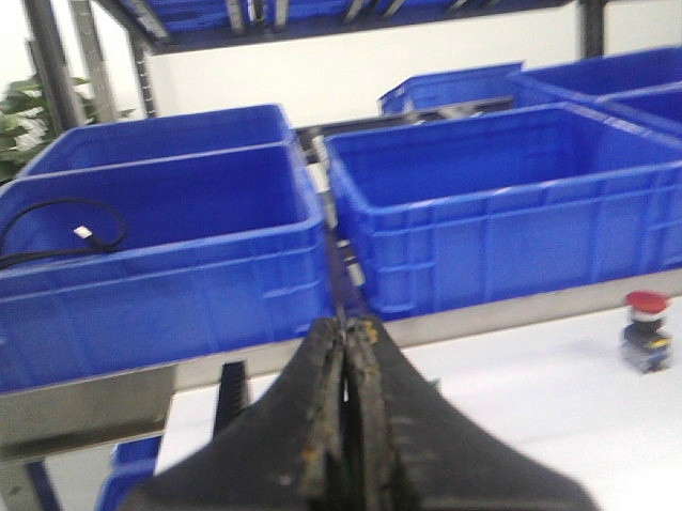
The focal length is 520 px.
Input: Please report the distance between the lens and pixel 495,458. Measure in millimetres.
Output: 63 mm
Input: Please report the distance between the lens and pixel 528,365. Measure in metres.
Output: 0.574 m
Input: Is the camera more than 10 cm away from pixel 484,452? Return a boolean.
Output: false
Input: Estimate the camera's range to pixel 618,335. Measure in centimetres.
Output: 60.7 cm
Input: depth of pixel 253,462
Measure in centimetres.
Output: 6.2 cm
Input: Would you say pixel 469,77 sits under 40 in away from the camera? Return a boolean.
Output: false
